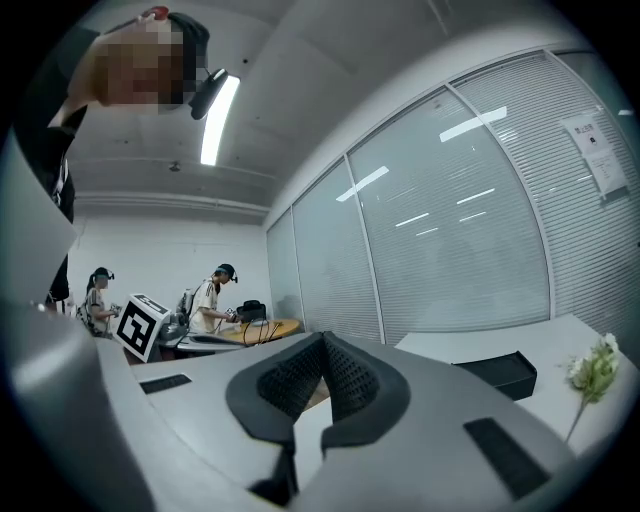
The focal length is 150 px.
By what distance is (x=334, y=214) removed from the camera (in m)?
1.572

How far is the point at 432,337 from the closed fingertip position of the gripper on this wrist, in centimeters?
101.5

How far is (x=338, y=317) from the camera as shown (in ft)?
4.937

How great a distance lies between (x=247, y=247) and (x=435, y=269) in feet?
10.638

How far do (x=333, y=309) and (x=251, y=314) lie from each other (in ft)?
6.029

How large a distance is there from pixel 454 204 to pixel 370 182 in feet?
2.329

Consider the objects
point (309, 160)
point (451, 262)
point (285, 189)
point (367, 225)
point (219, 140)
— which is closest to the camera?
point (451, 262)

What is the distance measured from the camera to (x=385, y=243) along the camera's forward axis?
1.116 m

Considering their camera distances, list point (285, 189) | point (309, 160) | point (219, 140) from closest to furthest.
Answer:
point (219, 140) → point (309, 160) → point (285, 189)

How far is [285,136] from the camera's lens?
2.291 metres

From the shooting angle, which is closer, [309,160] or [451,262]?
[451,262]

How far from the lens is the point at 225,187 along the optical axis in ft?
9.151

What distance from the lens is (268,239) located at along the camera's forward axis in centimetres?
317.5

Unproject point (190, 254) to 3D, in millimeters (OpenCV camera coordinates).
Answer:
(-2523, -77, 2360)

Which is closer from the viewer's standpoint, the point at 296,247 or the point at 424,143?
the point at 424,143

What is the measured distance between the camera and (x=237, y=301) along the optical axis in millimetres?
2687

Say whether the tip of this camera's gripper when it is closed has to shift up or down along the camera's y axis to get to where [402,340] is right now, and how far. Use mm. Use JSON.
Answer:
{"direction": "down", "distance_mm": 464}

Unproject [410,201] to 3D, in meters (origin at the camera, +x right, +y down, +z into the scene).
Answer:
(0.632, -0.408, 0.954)

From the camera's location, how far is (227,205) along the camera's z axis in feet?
8.453

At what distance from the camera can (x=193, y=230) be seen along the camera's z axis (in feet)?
8.119

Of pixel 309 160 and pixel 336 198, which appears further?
pixel 309 160

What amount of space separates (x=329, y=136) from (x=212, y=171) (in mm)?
2454

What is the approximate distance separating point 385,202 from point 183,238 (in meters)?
3.435

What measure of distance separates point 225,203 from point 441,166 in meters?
3.207

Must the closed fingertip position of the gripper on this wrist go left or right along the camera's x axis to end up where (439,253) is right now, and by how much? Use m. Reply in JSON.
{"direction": "right", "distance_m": 0.745}

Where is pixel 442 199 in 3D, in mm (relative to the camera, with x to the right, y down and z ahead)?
(772, -379, 783)

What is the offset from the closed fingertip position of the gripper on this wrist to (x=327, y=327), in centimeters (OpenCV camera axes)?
(6.8, 73.7, 153.2)
